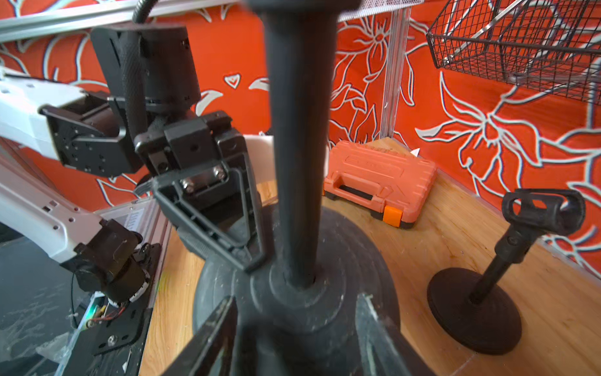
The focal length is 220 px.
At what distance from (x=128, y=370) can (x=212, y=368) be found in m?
0.42

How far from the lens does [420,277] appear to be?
0.39m

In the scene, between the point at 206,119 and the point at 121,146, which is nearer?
the point at 206,119

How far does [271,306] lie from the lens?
4.17 inches

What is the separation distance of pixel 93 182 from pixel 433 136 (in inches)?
38.12

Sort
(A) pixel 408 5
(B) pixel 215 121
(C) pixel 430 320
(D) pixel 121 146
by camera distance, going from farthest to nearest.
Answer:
(A) pixel 408 5, (C) pixel 430 320, (D) pixel 121 146, (B) pixel 215 121

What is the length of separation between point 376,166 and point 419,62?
0.31 m

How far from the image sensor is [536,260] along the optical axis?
39.0cm

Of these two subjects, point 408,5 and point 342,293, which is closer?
point 342,293

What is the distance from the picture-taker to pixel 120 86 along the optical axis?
0.18 metres

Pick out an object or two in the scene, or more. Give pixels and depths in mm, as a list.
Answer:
- orange case [381,177]: 517 mm
- pole [296,144]: 55 mm

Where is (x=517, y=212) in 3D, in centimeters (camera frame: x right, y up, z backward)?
(23.0, -2.4, -23.6)

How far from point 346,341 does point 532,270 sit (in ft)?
1.54

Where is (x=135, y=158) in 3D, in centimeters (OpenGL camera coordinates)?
(-15.9, 2.7, -20.8)

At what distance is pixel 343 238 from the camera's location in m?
0.13

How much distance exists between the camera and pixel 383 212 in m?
0.47

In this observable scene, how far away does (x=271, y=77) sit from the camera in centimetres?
4.6

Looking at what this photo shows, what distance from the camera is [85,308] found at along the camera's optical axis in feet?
1.36
